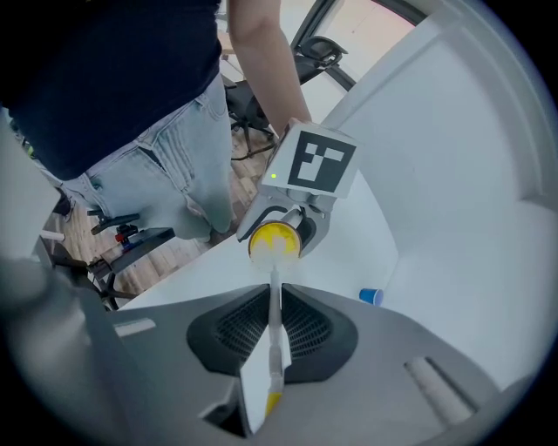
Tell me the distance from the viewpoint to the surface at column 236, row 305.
68 millimetres.
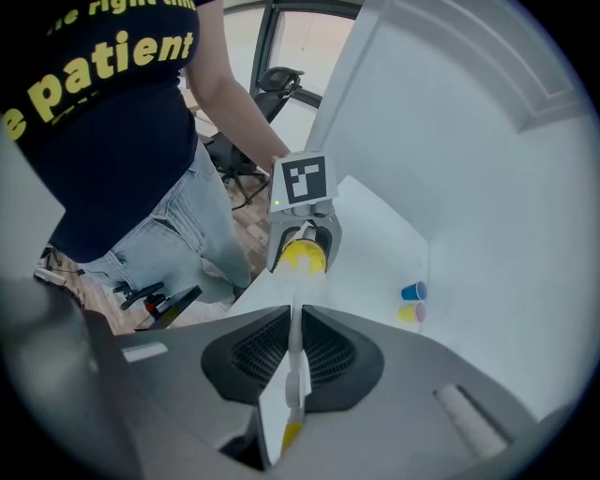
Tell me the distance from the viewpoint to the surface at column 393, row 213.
652 millimetres.
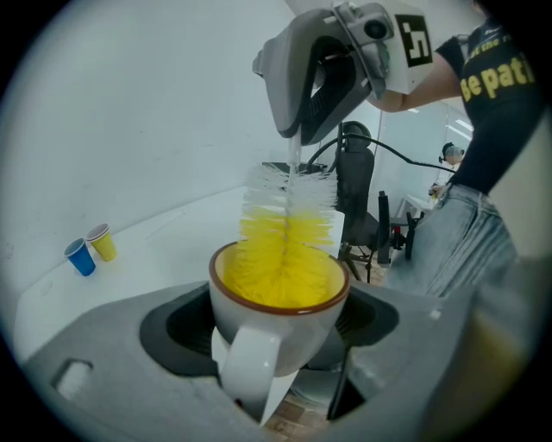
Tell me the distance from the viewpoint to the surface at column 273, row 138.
941 millimetres.
